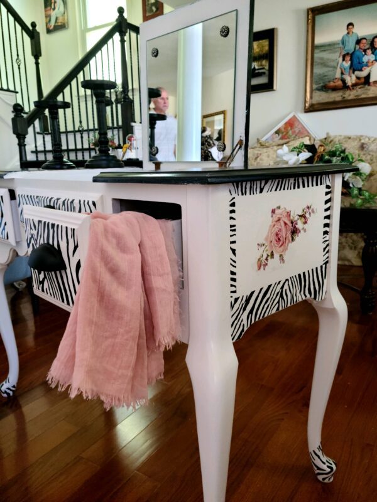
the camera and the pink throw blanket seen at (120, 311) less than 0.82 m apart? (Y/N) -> N
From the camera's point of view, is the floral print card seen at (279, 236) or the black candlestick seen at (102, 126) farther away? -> The black candlestick, I'd say.
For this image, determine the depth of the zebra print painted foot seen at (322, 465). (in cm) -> 145.7 cm or so.
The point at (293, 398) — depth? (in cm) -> Roughly 186.9 cm from the viewpoint.
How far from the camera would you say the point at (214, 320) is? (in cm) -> The camera is 107.0 cm from the point at (214, 320).
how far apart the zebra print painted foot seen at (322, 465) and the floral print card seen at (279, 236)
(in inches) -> The distance is about 28.2 in.
